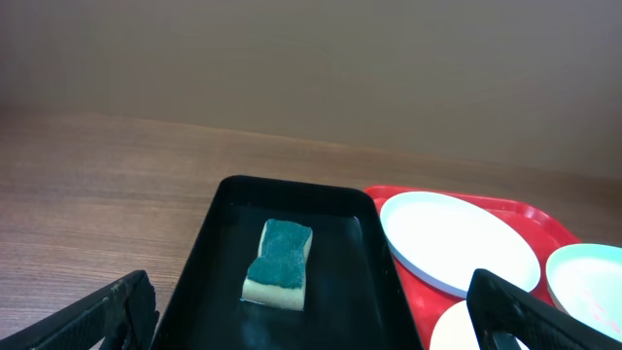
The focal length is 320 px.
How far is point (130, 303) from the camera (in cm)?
8.4
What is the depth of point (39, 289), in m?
0.263
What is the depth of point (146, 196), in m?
0.393
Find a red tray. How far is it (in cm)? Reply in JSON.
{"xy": [547, 236], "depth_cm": 44.8}
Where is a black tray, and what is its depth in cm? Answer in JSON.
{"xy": [355, 316], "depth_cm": 28.5}
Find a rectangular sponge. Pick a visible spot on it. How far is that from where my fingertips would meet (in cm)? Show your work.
Where the fingertips would meet: pixel (308, 287), depth ~ 9.5 cm
Rectangular sponge: pixel (275, 282), depth ~ 27.1 cm
Forward = object depth - fingertip depth = 27.1 - 9.5 = 17.6 cm
Right of the fingertips ~ -3.0 cm
Down from the fingertips ~ 5.8 cm
Straight-line distance = sqrt(forward**2 + right**2 + down**2) = sqrt(17.6**2 + (-3.0)**2 + 5.8**2) = 18.8 cm
